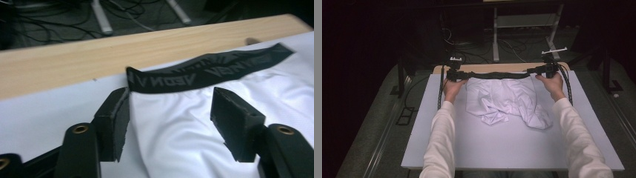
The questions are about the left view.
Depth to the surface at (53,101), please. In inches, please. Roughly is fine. Its depth is about 7 inches.
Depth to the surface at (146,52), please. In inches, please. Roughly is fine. Its depth is about 11 inches.
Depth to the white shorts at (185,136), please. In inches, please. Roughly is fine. Its depth is about 7 inches.
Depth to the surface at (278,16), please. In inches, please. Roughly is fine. Its depth is about 18 inches.
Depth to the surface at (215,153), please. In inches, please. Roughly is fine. Its depth is about 7 inches.
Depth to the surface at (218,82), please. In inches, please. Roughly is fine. Its depth is about 9 inches.
